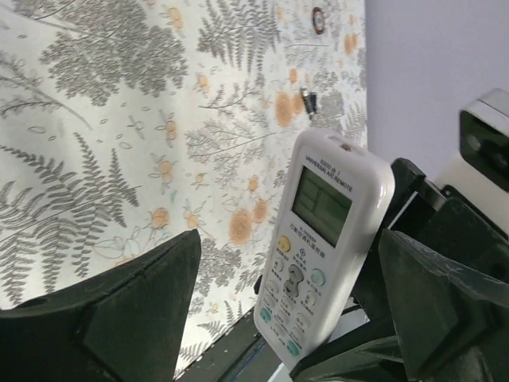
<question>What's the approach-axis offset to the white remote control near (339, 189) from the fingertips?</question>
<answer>7 millimeters</answer>
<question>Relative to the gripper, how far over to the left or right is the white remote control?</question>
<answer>right 19 millimeters</answer>
